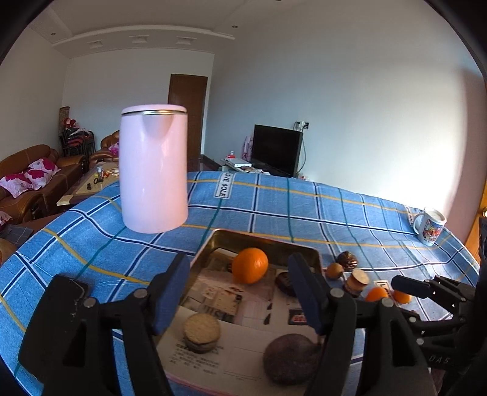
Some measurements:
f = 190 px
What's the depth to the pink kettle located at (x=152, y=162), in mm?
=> 261
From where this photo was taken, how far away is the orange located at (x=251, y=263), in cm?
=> 21.6
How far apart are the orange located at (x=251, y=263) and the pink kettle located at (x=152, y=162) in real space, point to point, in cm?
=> 20.6
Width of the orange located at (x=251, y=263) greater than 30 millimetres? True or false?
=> True.
